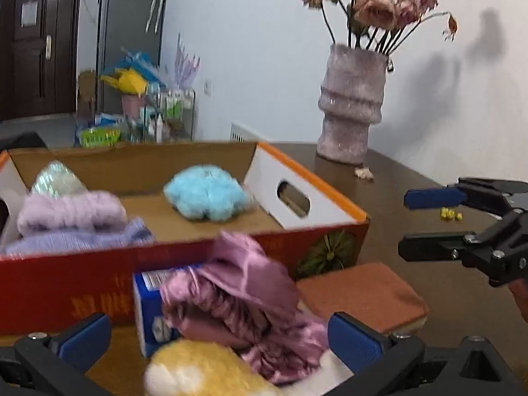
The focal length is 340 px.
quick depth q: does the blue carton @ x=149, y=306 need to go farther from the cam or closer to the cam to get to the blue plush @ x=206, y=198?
farther
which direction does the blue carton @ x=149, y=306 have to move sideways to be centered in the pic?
right
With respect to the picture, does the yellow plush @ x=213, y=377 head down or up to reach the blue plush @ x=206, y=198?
up
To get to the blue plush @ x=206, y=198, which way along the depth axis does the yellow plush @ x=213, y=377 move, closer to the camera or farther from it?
farther
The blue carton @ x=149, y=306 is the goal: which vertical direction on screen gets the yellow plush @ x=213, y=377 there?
up
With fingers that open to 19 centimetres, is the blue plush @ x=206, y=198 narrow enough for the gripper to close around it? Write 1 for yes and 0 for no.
1
